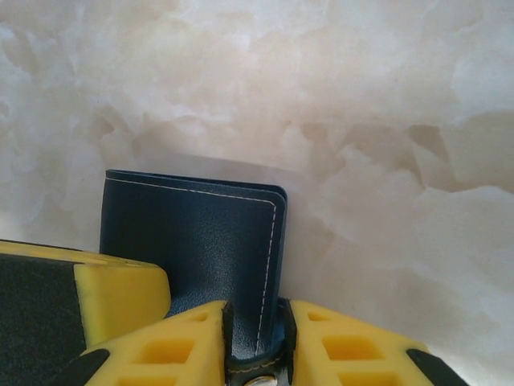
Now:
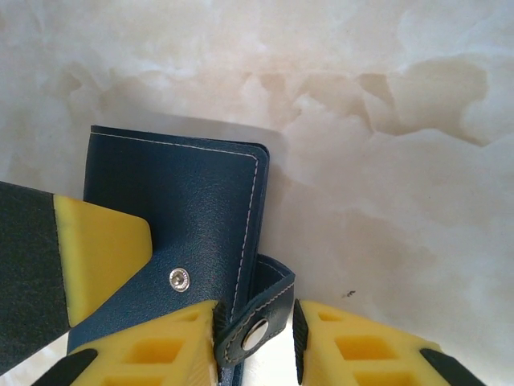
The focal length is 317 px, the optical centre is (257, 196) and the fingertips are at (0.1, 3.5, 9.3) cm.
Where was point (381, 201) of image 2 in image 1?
[434, 261]
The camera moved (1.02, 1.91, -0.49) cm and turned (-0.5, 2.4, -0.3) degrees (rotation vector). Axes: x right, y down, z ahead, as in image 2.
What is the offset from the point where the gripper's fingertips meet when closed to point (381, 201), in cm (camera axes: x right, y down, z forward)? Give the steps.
Match in image 1: (434, 261)
Lens distortion: small
With the camera's turn undone = (434, 261) rotated by (0.5, -2.4, 0.3) degrees = (416, 258)
Parallax in y = 258 - 201 = 57 px
Pixels from centre = 258 - 196 = 62 px
Depth = (focal length * move down - pixels from centre * move ahead) / parallax = (317 * 1.91 - 62 * (-0.49)) / 57 = (605.47 - (-30.38)) / 57 = 635.85 / 57 = 11.2 cm
Right of the camera = (x - centre x) * depth / focal length = (381 - 257) * 11.2 / 317 = 4.4 cm
Down from the camera = (y - centre y) * depth / focal length = (201 - 196) * 11.2 / 317 = 0.2 cm
Offset = (right, down, depth) - fingertips = (4.4, 0.2, 11.2) - (0.1, 3.5, 9.3) = (4.3, -3.3, 1.9) cm
Would closing now pinch that exact spot? no
